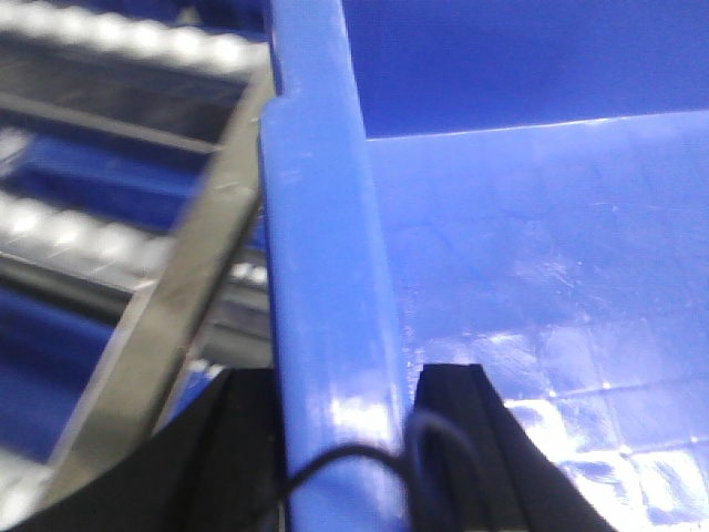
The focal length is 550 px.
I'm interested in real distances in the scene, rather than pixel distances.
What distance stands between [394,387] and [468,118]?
0.723 ft

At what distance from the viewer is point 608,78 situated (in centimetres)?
27.5

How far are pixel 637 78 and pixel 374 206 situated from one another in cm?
23.9

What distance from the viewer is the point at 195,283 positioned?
13.31 inches

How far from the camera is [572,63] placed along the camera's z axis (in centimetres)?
26.7

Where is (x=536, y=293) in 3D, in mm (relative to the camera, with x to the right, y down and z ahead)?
(92, 24, 261)

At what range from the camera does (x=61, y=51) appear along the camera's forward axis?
1.629 feet

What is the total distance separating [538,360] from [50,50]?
0.487 m

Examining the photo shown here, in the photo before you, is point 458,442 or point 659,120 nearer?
point 458,442

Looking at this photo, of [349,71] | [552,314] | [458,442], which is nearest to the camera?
[458,442]

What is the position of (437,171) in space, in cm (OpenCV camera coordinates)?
(5.1, -3.8, 29.5)

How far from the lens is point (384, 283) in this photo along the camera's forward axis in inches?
4.06

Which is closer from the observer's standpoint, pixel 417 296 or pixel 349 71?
pixel 349 71

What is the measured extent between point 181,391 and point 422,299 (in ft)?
0.487

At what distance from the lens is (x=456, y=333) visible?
0.887 ft

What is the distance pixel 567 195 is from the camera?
0.287 meters

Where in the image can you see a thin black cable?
[331,456]

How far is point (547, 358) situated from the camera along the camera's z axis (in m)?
0.254
